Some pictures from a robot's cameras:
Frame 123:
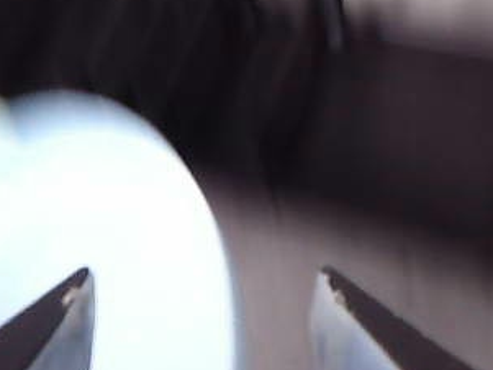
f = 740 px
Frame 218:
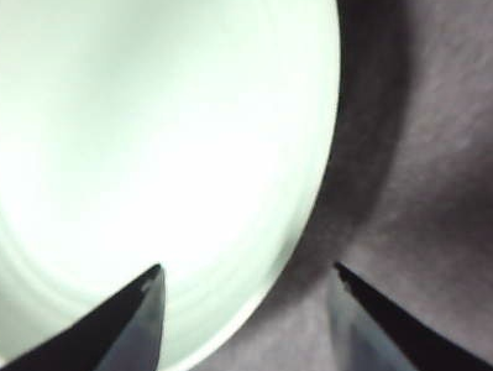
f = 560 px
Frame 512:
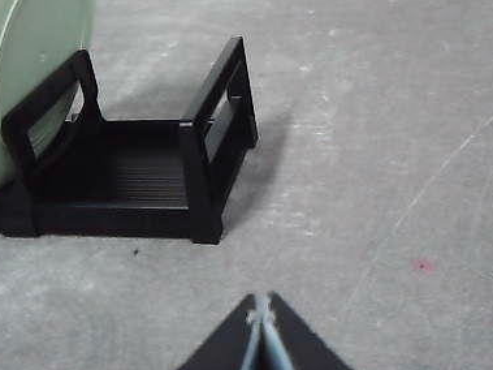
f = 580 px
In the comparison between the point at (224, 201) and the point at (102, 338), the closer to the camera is the point at (102, 338).
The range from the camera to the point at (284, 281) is twelve inches.
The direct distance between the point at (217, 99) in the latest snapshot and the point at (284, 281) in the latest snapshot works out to four inches.
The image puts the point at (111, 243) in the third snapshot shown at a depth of fourteen inches.
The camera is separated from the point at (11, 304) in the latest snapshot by twelve inches.
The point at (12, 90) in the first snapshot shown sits seventeen inches from the camera.
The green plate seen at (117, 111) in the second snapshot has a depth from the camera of eight inches.
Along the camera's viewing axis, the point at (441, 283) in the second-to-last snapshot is six inches out.
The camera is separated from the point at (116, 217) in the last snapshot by fourteen inches.
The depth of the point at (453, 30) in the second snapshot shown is six inches.
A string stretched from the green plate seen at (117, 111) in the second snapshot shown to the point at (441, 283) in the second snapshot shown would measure five inches.
